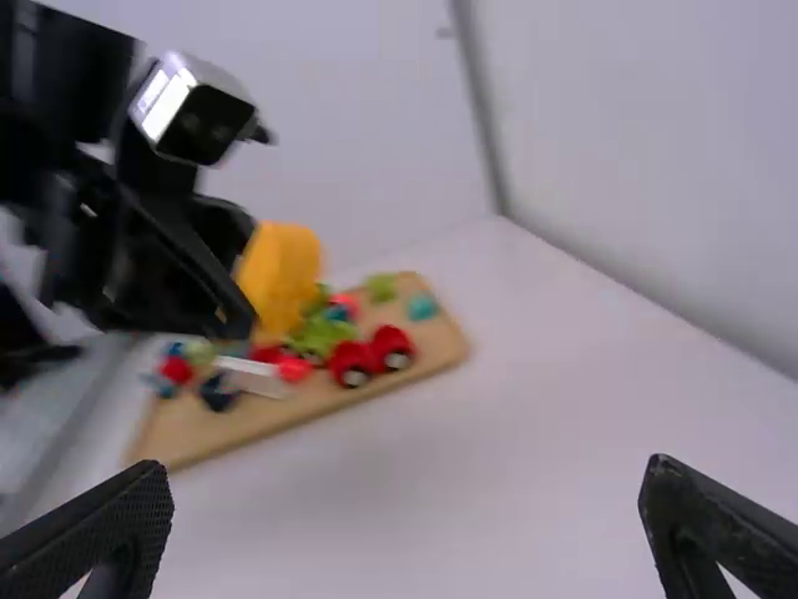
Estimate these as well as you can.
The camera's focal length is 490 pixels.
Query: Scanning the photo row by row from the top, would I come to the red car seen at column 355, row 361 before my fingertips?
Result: yes
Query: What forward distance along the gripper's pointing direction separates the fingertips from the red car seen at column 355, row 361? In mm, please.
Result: 363mm
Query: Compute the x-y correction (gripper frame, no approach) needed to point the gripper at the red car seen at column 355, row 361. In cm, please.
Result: left: 4.9cm, down: 20.2cm
